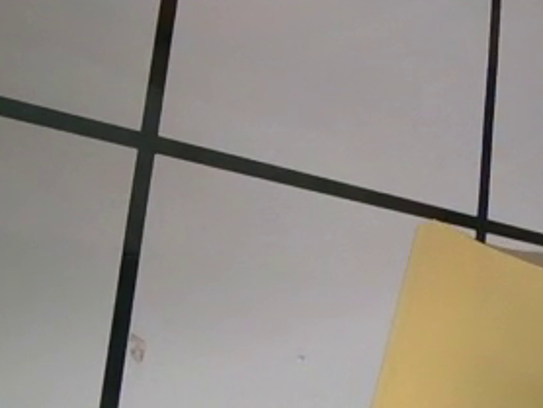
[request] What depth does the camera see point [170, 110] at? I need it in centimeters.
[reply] Its depth is about 17.5 cm.
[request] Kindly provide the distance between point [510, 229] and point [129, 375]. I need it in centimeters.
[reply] Estimated: 11.9 cm.
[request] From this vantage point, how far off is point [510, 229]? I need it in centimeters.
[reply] It's roughly 22.2 cm from the lens.
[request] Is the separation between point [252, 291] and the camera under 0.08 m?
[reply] nope
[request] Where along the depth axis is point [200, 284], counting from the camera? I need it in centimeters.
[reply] Maybe 17.4 cm.
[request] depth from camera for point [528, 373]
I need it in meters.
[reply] Approximately 0.219 m.
